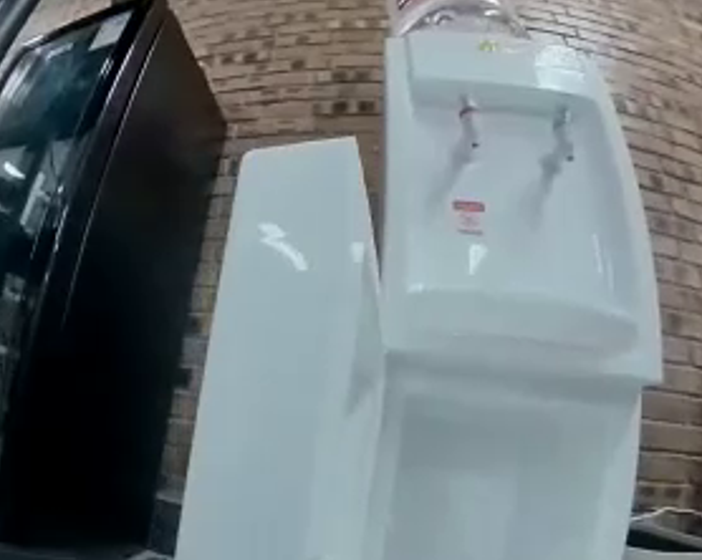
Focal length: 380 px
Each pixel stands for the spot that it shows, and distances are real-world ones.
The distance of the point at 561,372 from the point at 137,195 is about 61.6 cm.
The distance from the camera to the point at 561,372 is 34.8 cm.
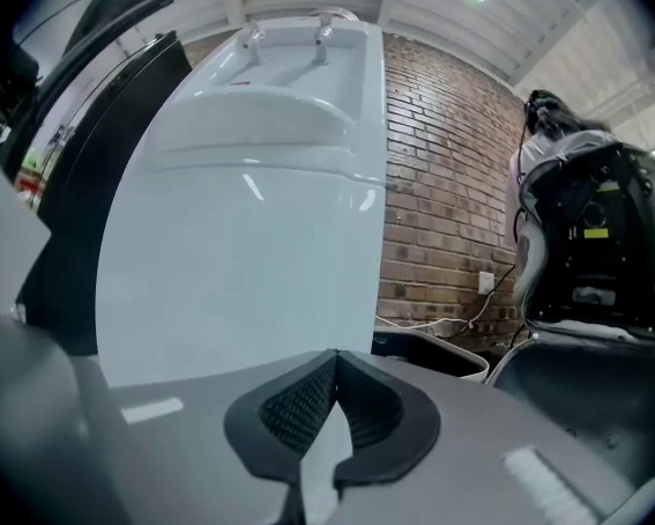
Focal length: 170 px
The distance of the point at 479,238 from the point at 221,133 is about 81.5 cm.
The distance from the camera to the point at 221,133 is 11.4 cm.
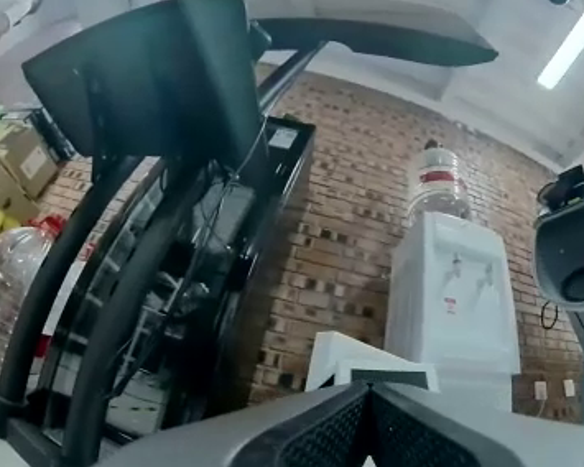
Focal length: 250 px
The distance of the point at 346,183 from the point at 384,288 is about 57.2 cm.
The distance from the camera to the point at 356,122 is 154.0 cm.
